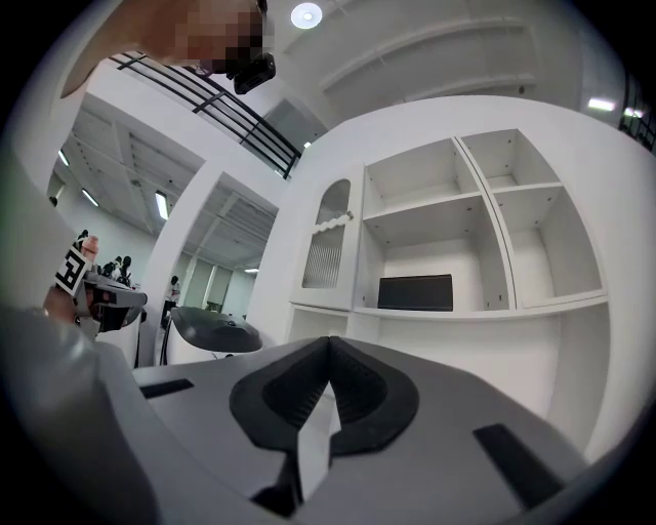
Q: does the spot at pixel (411, 340) sit further than 200 millimeters away from the lens
A: Yes.
Q: Give the depth of the spot at pixel (240, 142) relative to the camera. Measure in millimeters. Tell me briefly.
A: The distance from the camera to the spot at pixel (240, 142) is 1759 millimeters.
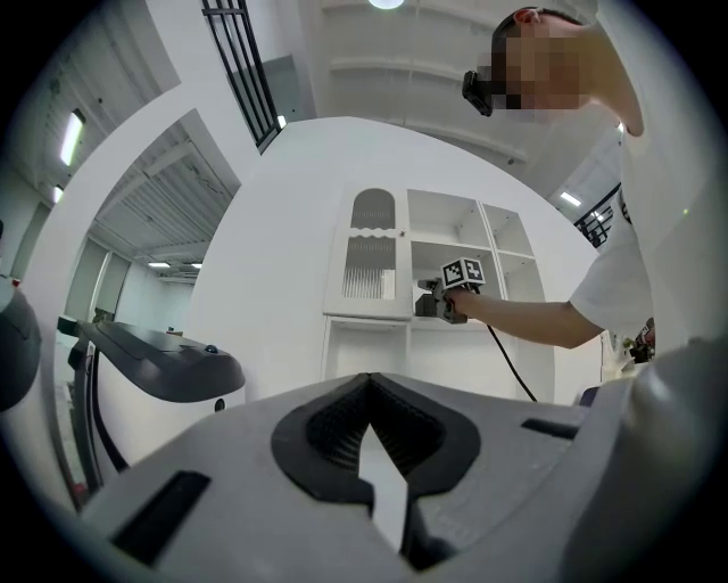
Q: does the spot at pixel (428, 376) sit further than 2000 millimeters away from the lens
A: No.
Q: Give the depth of the spot at pixel (431, 210) relative to the camera. Measure in millimeters. Tell me briefly.
A: The distance from the camera to the spot at pixel (431, 210) is 882 millimeters.
